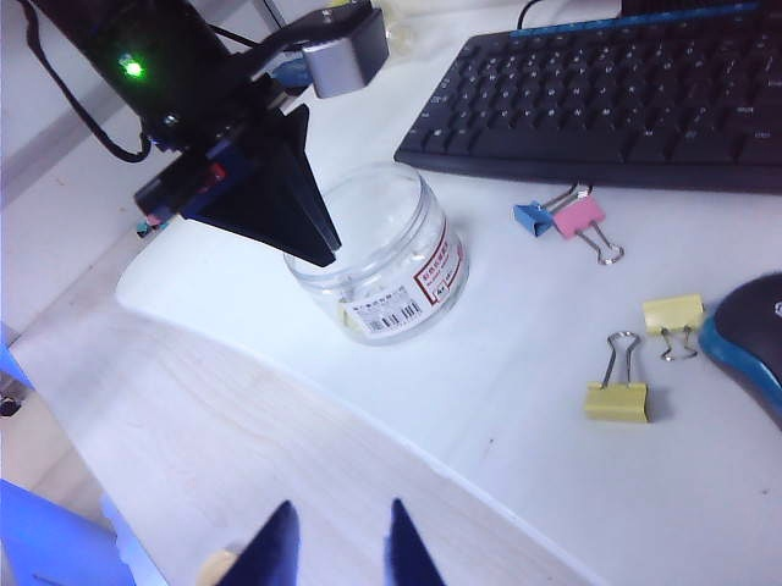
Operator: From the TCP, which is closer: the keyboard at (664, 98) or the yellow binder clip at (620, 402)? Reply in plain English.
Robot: It would be the yellow binder clip.
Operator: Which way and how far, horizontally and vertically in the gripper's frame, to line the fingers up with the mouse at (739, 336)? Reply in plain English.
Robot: The alignment correction needed for the mouse at (739, 336) in the gripper's frame is 14.0 centimetres right and 4.7 centimetres down.
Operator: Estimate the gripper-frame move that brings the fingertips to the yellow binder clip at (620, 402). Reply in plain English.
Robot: It's 10.4 centimetres right, 8.8 centimetres down and 12.3 centimetres forward in the gripper's frame.
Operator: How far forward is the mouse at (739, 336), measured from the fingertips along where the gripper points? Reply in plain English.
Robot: Approximately 11.7 centimetres.
